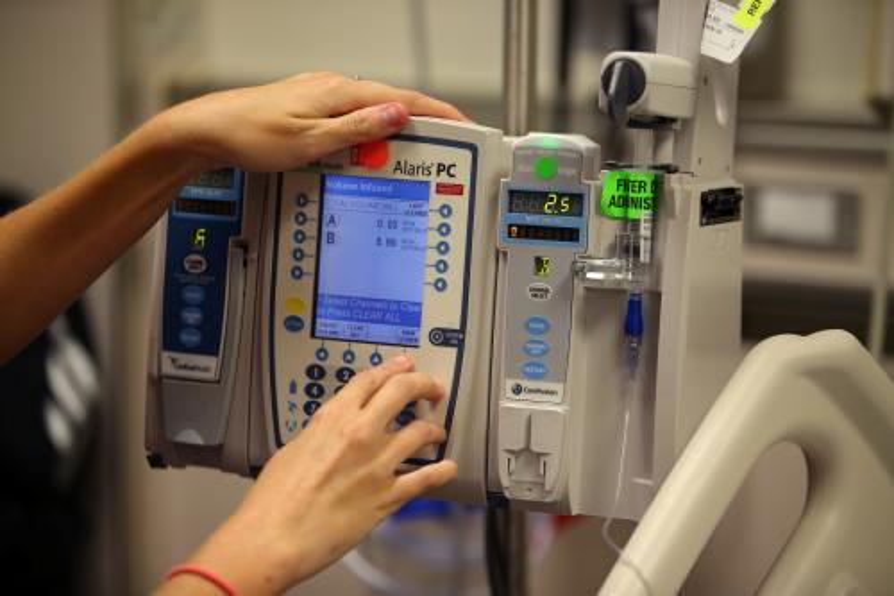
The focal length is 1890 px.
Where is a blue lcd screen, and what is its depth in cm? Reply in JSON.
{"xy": [371, 260], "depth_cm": 117.3}
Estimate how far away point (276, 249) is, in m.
1.19
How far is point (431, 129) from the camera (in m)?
1.16
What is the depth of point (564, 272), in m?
1.14
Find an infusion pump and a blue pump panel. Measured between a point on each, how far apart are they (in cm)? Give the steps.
Infusion pump: pixel (437, 301), depth ≈ 116.4 cm
Blue pump panel: pixel (199, 265), depth ≈ 120.9 cm
Gap across the image ≈ 15.4 cm
Depth gap = 120.9 - 116.4 = 4.5 cm
Total distance = sqrt(gap across the image^2 + depth gap^2) = sqrt(15.4^2 + 4.5^2) = 16.0 cm
